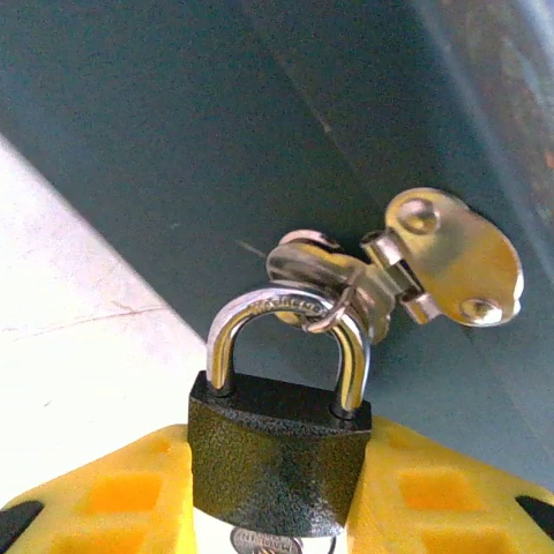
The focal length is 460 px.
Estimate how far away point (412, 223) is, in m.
0.07
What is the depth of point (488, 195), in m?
0.06
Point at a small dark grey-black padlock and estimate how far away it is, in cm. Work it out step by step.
Location: (277, 447)
Endpoints: (193, 386), (369, 430)
Apparent span = sqrt((369 - 193)^2 + (430 - 386)^2) = 181 px
Actual span: about 3.1 cm
Depth = focal length * actual span / apparent span = 460 * 3.1 / 181 = 7.9 cm
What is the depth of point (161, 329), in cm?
15.6
